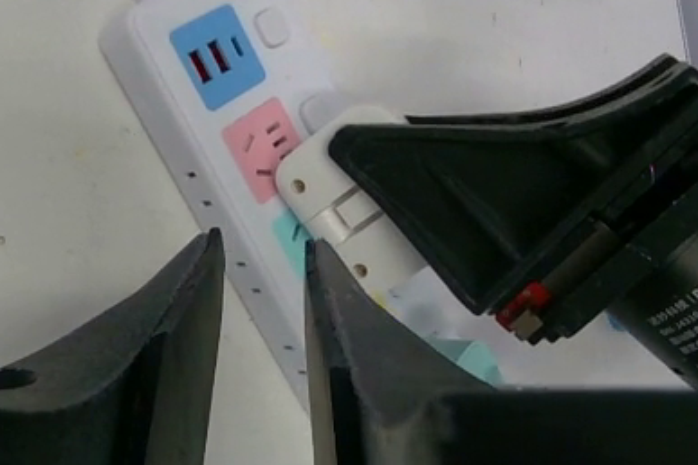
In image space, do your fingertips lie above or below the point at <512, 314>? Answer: above
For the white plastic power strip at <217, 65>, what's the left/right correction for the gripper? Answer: 2.4 cm left
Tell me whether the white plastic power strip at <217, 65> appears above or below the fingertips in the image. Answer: above
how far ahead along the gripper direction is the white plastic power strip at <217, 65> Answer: roughly 12.5 cm
